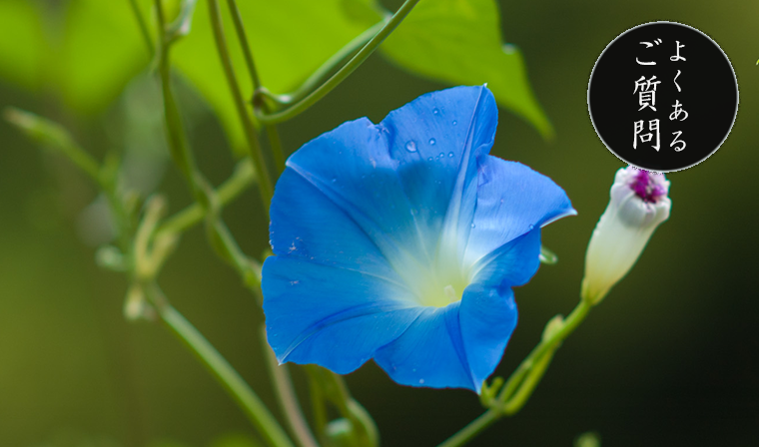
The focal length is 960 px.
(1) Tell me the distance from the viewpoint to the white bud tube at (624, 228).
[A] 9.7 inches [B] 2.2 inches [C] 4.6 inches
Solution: A
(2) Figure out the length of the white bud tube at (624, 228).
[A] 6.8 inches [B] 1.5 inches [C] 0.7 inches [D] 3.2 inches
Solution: B
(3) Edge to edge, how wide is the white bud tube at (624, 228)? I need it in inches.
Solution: 0.5 inches
